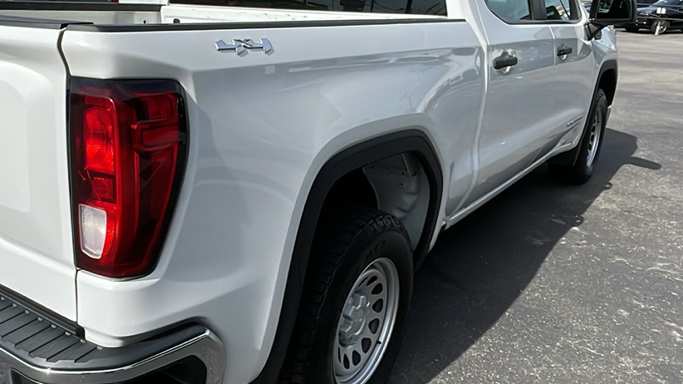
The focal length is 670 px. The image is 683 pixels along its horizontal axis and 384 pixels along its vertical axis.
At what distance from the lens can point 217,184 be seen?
165 centimetres

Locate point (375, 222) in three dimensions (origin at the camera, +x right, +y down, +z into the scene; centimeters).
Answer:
(11, 10, 238)

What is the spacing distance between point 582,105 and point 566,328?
2.04 metres

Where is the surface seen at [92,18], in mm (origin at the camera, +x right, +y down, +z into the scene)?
(-1435, -1002, 3651)

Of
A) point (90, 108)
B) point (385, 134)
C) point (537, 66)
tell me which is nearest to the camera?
point (90, 108)

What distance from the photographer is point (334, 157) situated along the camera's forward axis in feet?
6.83

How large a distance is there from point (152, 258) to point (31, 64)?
0.55 metres

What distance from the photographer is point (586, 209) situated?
5370 mm

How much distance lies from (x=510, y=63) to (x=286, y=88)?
178 centimetres

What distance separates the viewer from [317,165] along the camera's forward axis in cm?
199

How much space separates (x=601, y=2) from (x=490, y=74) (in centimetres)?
214

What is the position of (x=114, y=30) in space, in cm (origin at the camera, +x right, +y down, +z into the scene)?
(-51, -36, 143)

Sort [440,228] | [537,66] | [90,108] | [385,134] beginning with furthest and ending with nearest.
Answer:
[537,66], [440,228], [385,134], [90,108]

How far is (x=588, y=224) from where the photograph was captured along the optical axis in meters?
5.03

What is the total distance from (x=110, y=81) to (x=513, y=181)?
315cm

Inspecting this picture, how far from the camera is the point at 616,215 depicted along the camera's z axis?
5317mm

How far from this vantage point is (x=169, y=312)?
64.5 inches

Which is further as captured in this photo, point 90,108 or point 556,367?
point 556,367

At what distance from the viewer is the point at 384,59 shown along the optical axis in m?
2.30

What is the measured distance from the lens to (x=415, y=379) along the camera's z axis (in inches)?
116

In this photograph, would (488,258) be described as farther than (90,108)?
Yes

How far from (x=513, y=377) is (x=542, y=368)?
173 mm

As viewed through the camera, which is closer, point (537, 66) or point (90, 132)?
point (90, 132)
